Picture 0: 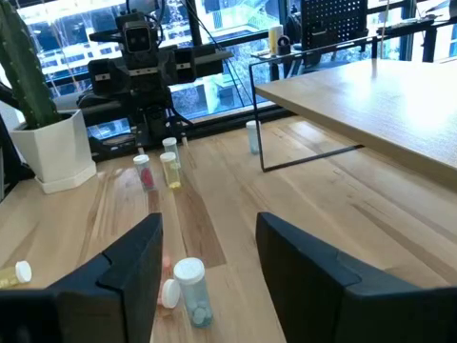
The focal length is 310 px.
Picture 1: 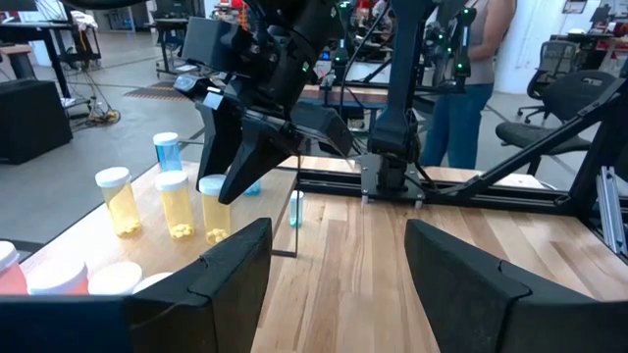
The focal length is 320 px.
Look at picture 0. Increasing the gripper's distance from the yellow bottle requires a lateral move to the right.
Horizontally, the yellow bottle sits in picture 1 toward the left.
